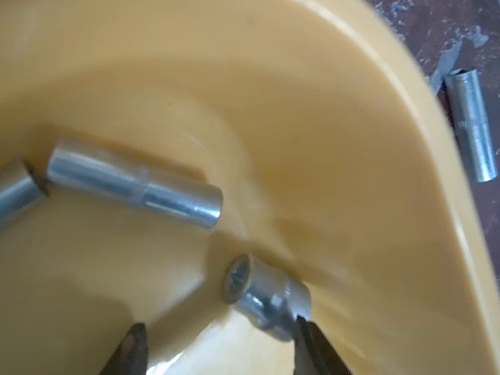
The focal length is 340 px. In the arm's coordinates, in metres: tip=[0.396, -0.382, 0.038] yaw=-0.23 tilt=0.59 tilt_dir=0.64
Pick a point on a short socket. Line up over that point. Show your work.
Short socket: pixel (272, 296)
Spot straight below the gripper: (207, 314)
Offset right in the picture ~ 0.015 m
Offset up in the picture ~ 0.009 m
Picture right, in the arm's axes = (cos(yaw), sin(yaw)) = (cos(-0.23), sin(-0.23)) = (0.974, -0.228)
Picture up, in the arm's axes = (-sin(yaw), cos(yaw)) = (0.228, 0.974)
Move = offset right * picture right + offset up * picture up = 0.015 * (0.974, -0.228) + 0.009 * (0.228, 0.974) = (0.017, 0.005) m
New position = tip + move = (0.396, -0.382) + (0.017, 0.005) = (0.413, -0.377) m
Distance to move = sqrt(0.017**2 + 0.005**2) = 0.018 m
Lined up to begin with (within 0.02 m)? 0.018 < 0.02, so yes
